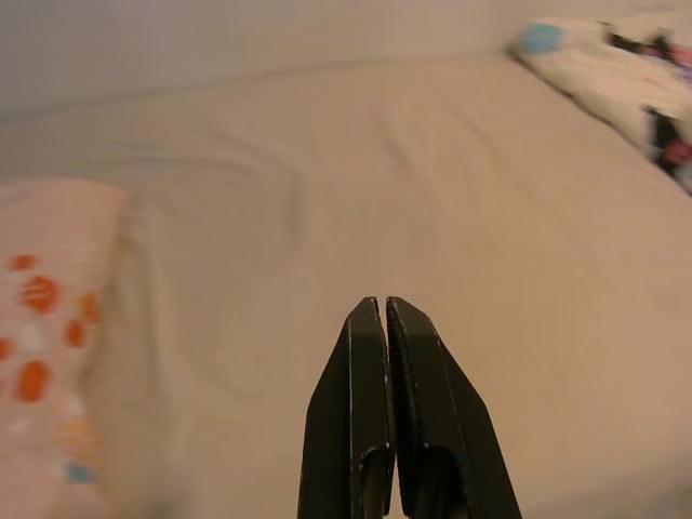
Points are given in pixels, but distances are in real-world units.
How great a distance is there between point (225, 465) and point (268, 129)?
0.57m

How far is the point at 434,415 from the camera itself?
7.2 cm

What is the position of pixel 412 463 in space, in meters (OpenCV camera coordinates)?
(0.011, 0.034, 0.071)

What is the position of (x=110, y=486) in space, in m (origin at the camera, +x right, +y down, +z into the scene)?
(-0.218, 0.214, 0.403)

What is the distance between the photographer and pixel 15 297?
0.41 meters

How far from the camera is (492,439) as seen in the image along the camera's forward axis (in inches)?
2.75

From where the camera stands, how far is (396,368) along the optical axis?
0.277ft

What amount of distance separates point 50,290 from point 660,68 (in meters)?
1.12

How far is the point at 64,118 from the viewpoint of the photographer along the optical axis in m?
0.85

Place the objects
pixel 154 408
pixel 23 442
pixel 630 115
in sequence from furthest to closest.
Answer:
pixel 630 115 > pixel 154 408 > pixel 23 442

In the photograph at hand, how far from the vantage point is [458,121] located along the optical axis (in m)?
0.81

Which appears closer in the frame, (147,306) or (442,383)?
(442,383)

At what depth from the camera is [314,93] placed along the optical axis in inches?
33.53

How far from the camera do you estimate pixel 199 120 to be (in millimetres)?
819

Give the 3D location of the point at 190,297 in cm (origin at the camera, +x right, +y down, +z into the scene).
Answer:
(-19.1, 5.3, 53.9)

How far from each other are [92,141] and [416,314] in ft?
2.92

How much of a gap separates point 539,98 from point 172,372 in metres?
0.83

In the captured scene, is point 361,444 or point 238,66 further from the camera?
point 238,66

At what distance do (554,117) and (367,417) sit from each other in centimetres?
91.5

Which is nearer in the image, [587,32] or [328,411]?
[328,411]

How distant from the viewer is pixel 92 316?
1.559ft

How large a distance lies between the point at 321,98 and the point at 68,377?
2.093ft

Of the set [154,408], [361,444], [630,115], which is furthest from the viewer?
[630,115]
